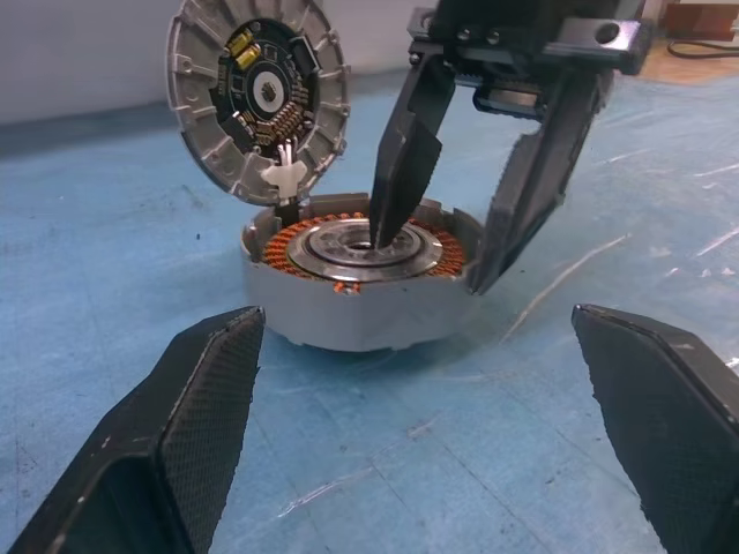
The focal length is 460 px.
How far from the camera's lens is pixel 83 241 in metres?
0.263

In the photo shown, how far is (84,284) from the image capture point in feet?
0.732

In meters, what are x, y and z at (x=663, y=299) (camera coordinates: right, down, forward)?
(0.130, 0.007, 0.199)

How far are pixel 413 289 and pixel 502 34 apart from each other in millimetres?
85

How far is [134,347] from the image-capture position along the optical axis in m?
0.180

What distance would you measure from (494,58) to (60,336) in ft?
0.659

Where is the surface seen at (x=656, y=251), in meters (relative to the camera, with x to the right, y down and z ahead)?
(0.150, -0.018, 0.234)

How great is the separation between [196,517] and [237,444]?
0.019 metres

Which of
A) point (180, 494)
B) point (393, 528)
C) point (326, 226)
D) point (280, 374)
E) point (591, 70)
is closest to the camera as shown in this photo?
point (180, 494)

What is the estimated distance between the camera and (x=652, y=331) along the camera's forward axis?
0.076 m

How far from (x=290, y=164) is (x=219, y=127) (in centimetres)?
3.1

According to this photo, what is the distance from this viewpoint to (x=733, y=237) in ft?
0.800

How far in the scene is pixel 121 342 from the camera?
183mm

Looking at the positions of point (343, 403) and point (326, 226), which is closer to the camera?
point (343, 403)

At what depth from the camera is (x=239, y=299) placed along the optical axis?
8.08 inches

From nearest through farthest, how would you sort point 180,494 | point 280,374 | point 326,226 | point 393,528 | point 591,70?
point 180,494
point 393,528
point 591,70
point 280,374
point 326,226

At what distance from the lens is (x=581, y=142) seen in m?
0.139

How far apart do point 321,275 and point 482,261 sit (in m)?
0.053

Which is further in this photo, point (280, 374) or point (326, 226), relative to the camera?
point (326, 226)

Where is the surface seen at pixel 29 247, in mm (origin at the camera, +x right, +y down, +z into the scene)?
(-199, -22, 260)

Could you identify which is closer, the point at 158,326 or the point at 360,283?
the point at 360,283

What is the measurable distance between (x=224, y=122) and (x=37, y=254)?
17.1 centimetres

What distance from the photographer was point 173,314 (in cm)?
19.8
